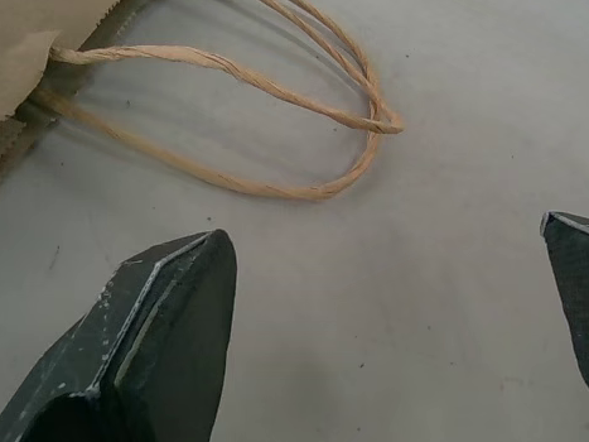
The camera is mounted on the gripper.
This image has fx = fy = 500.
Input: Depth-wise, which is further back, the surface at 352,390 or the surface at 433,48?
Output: the surface at 433,48
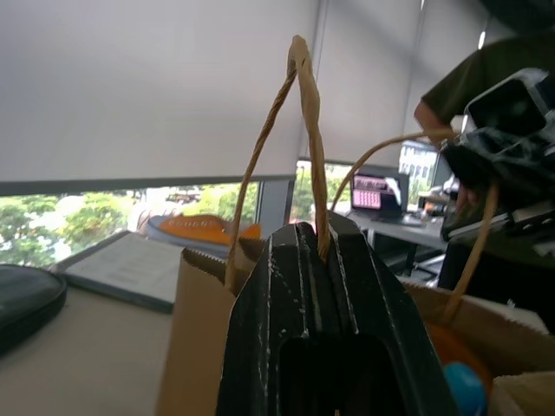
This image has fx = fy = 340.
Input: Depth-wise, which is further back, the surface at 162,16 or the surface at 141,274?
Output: the surface at 162,16
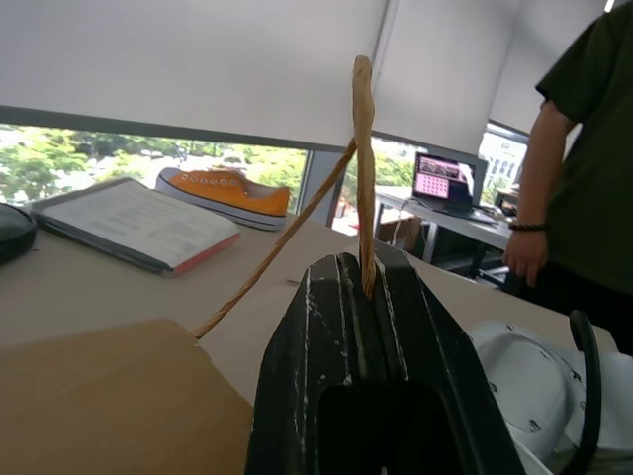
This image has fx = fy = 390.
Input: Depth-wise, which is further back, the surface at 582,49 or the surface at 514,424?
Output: the surface at 582,49
